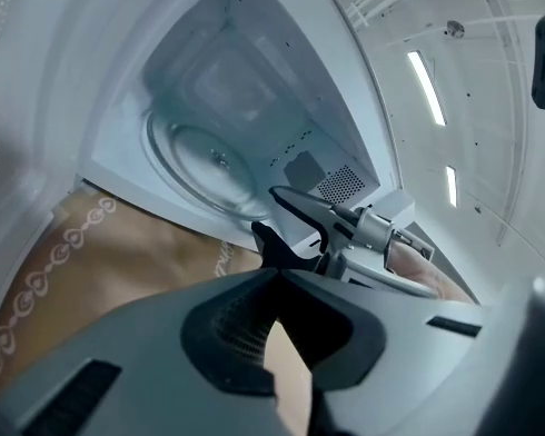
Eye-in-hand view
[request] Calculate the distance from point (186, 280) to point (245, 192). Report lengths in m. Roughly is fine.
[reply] Somewhere around 0.16 m.
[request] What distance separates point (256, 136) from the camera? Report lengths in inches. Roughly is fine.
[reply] Estimated at 15 in.
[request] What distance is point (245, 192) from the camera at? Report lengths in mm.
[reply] It's about 280 mm away.
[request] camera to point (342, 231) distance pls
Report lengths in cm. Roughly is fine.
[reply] Its depth is about 14 cm.
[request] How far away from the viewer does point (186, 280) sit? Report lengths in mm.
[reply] Roughly 165 mm from the viewpoint.
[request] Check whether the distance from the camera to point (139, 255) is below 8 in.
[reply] Yes.
